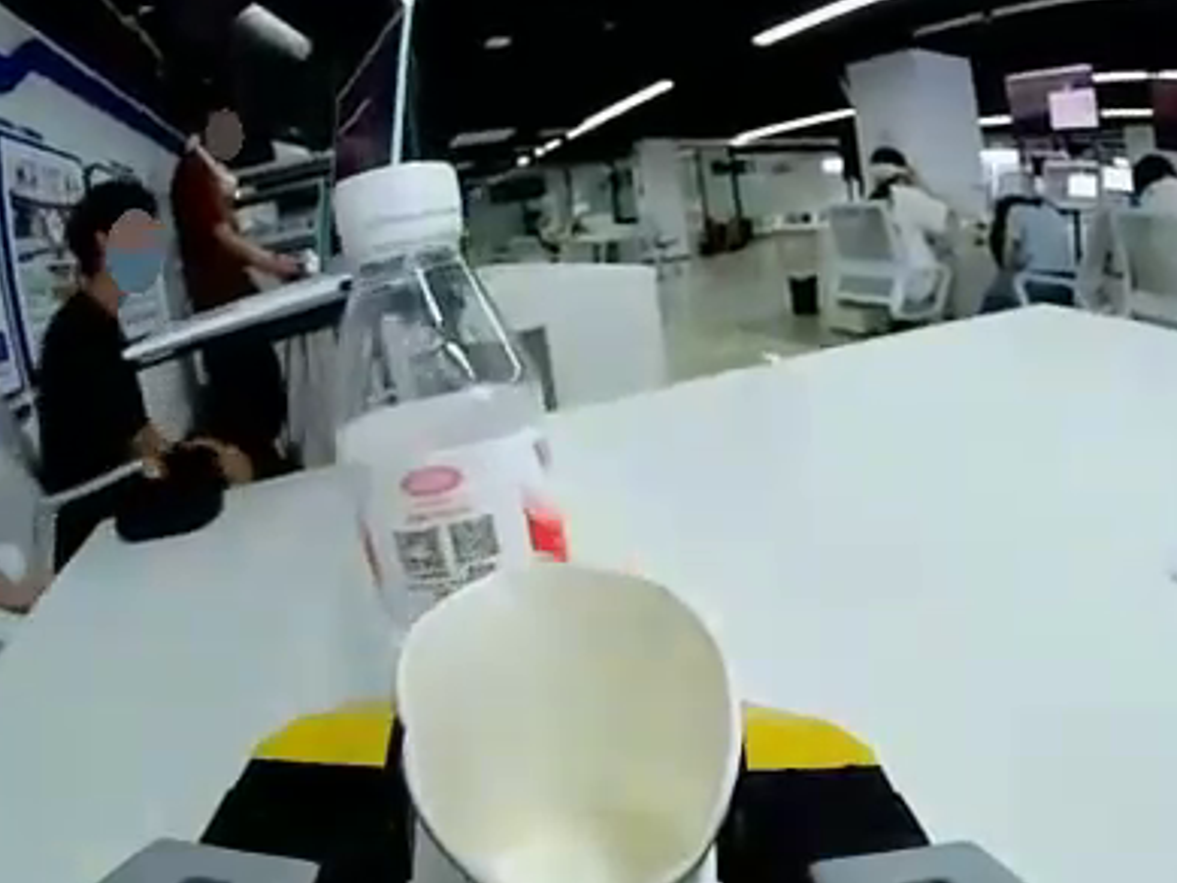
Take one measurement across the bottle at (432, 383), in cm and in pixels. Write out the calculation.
Real size: about 4.9 cm
Edge pixels: (336, 412), (525, 357)
Size in pixels = sqrt((525 - 336)^2 + (412 - 357)^2) = 197 px
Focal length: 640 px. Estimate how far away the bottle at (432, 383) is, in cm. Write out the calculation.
Depth = focal length * real size / size in pixels = 640 * 4.9 / 197 = 15.9 cm
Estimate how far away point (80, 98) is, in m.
2.351
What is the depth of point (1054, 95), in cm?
209.4
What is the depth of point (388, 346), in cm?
14.7
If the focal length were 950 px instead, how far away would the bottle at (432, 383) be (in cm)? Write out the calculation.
Depth = focal length * real size / size in pixels = 950 * 4.9 / 197 = 23.6 cm
